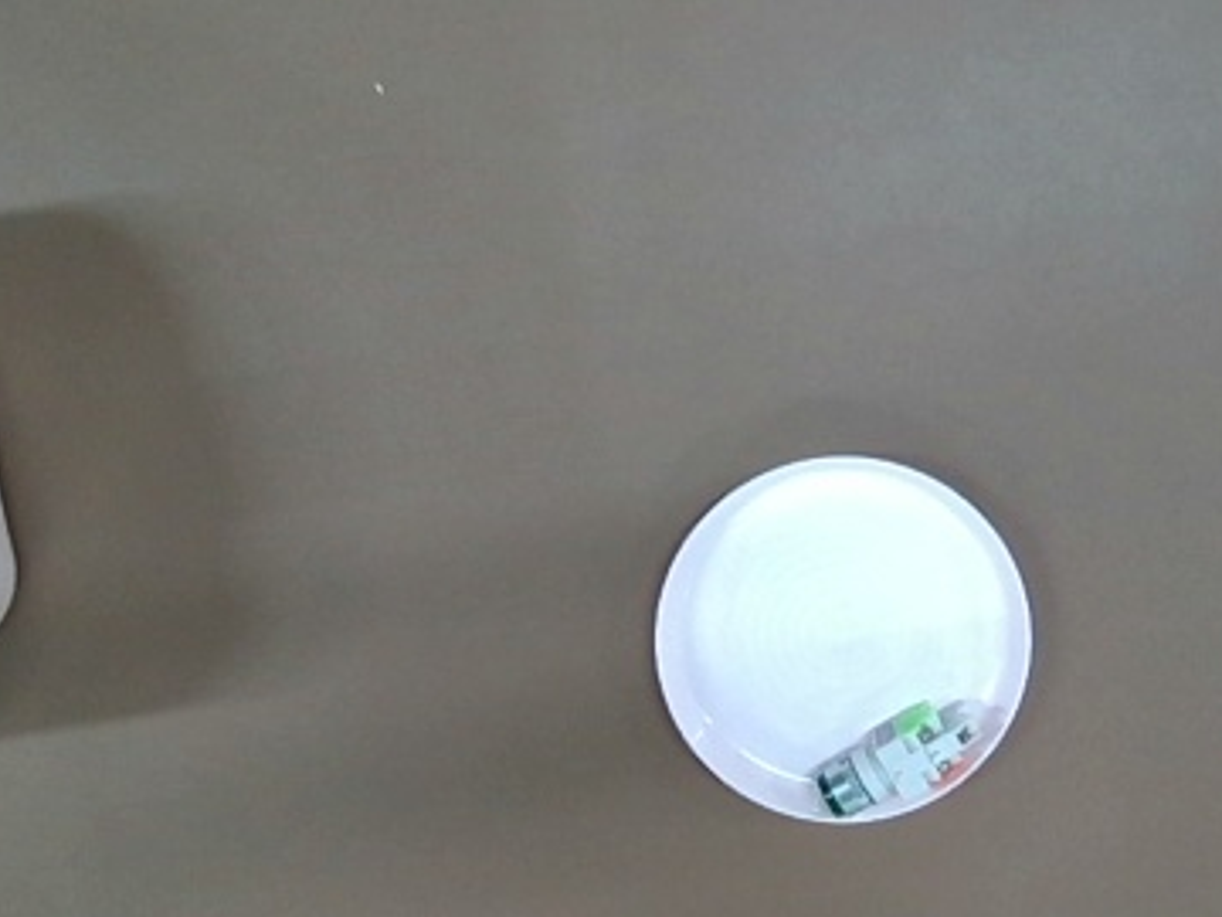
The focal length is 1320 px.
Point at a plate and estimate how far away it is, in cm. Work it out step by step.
Pixel: (840, 606)
Edges: (656, 638), (1030, 638)
Span in the image = 1030 - 656 = 374 px
True span: about 18.4 cm
Depth = focal length * true span / span in the image = 1320 * 18.4 / 374 = 64.9 cm
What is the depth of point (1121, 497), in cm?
65.1
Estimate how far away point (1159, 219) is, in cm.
63.2
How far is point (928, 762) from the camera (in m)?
0.637
